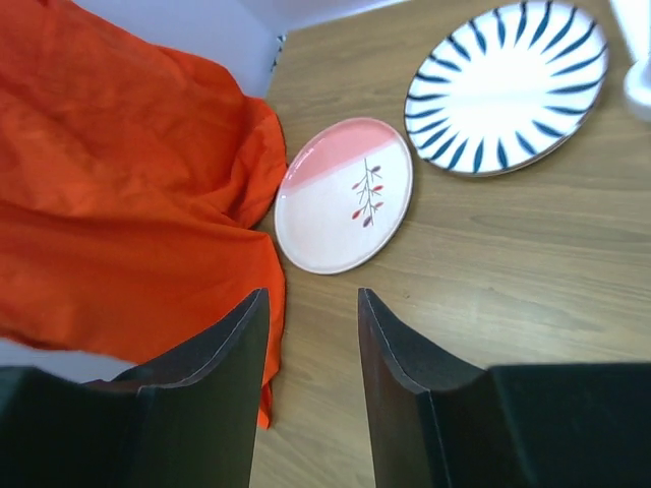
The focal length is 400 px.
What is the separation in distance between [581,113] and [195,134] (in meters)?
0.428

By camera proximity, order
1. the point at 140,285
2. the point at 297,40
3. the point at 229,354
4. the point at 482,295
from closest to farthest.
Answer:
1. the point at 229,354
2. the point at 482,295
3. the point at 140,285
4. the point at 297,40

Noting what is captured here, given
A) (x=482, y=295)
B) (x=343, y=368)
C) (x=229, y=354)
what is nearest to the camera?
(x=229, y=354)

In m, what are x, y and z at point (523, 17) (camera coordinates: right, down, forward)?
(0.211, -0.247, 0.426)

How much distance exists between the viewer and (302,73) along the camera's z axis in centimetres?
64.6

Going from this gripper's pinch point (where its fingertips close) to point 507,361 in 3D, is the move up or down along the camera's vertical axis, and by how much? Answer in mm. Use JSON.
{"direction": "down", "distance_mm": 83}

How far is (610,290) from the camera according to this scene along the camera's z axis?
12.66 inches

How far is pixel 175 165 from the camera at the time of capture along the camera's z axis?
478mm

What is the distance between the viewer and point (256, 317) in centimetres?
12.1

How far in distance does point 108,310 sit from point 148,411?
0.373m

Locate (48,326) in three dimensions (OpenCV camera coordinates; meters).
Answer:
(-0.238, 0.069, 0.336)

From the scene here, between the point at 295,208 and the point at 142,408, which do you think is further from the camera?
the point at 295,208

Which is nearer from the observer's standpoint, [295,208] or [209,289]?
[209,289]

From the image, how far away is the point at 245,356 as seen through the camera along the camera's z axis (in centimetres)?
10.6

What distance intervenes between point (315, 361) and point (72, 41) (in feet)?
1.372

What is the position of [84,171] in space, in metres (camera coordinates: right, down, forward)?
(-0.230, -0.071, 0.374)

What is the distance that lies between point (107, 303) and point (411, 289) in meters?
0.301

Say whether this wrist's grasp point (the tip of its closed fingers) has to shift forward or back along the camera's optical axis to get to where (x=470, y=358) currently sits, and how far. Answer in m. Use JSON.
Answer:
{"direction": "forward", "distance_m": 0.221}

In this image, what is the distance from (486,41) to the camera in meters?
0.447

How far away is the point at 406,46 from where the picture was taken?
52.9 cm

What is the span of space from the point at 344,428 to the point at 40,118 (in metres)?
0.425

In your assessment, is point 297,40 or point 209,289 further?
point 297,40

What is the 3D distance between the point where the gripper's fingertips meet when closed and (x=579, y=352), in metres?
0.281

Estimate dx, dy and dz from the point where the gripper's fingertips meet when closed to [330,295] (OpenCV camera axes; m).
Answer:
(0.008, 0.040, 0.338)

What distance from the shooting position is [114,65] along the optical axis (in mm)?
416

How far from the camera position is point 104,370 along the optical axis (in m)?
0.595

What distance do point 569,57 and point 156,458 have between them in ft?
1.545
